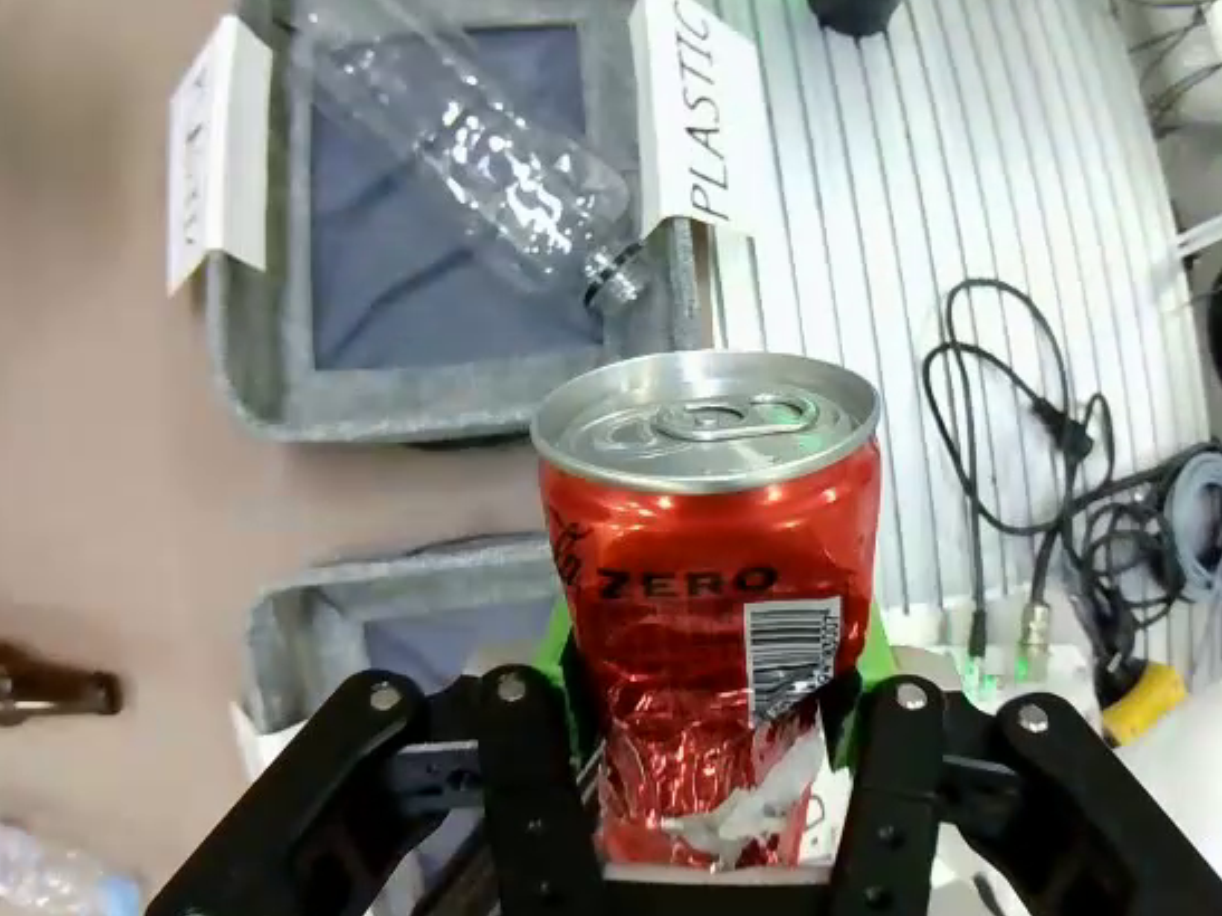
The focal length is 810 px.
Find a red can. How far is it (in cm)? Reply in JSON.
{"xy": [709, 476], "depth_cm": 10.2}
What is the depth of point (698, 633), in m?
0.106
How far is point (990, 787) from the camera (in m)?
0.095
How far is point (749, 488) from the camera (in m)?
0.101
